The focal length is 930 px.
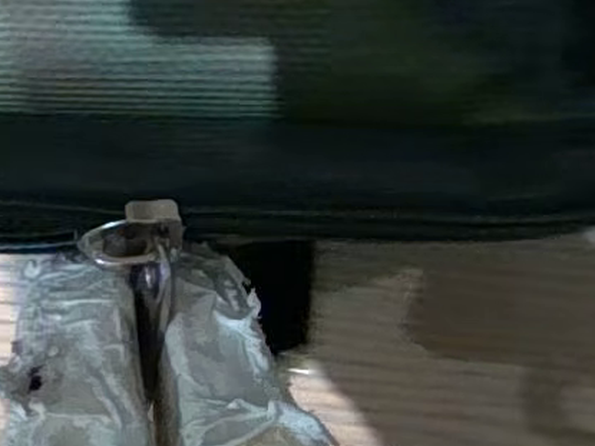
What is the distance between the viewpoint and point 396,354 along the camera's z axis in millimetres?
306

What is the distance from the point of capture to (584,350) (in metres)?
0.307

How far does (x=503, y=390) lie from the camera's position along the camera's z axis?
310 mm

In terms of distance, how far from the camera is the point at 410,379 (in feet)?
1.012

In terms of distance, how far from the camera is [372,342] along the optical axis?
304 mm

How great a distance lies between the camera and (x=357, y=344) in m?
0.304
